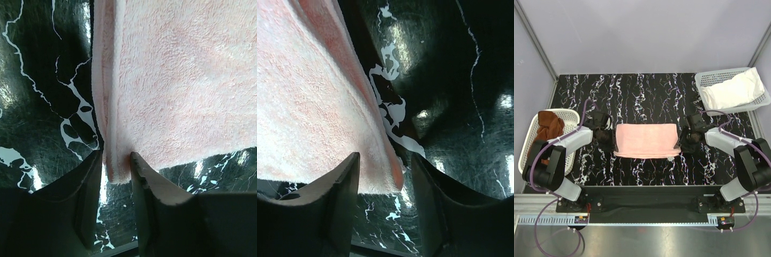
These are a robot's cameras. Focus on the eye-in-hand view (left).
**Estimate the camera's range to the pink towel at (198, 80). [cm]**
Approximately 13.7 cm

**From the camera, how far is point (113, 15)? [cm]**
Approximately 10.6 cm

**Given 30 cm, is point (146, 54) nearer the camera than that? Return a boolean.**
True

